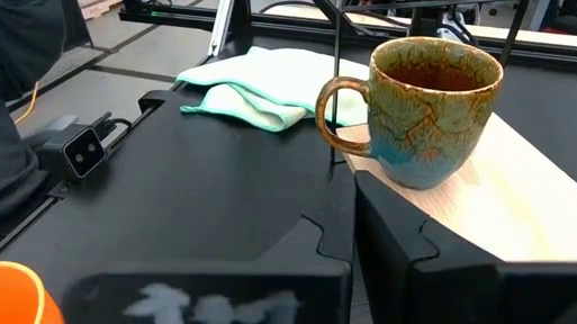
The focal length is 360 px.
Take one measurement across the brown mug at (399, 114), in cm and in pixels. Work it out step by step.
Real size ≈ 12.2 cm
Endpoints: (375, 157), (443, 39)
Size in pixels = √((443 - 375)² + (157 - 39)²) = 136 px
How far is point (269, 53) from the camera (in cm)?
58.5
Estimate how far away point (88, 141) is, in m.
0.393
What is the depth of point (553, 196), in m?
0.328
